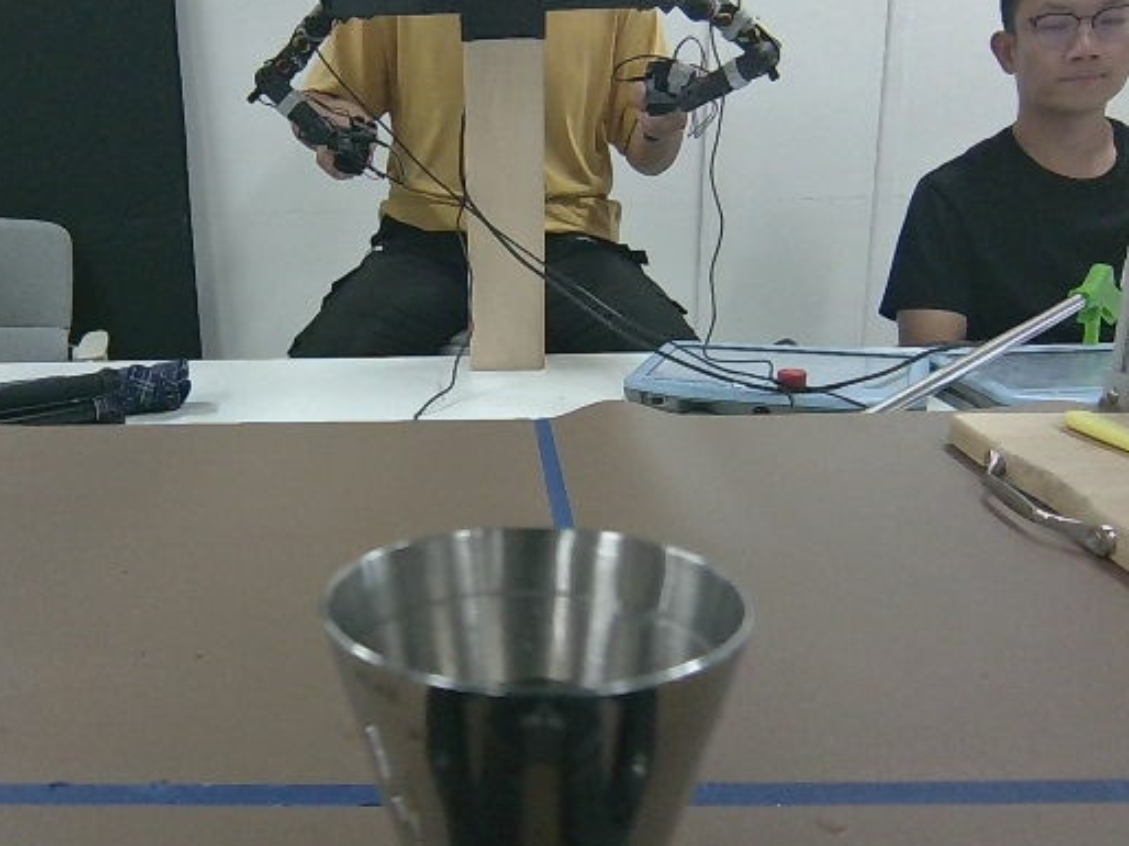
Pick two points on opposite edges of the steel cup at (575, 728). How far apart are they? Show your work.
True span ≈ 6.7 cm
Edges: (363, 728), (714, 728)
Span in the image = 714 - 363 = 351 px
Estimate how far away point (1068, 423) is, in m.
0.560
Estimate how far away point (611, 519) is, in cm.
50.1
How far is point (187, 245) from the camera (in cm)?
238.2
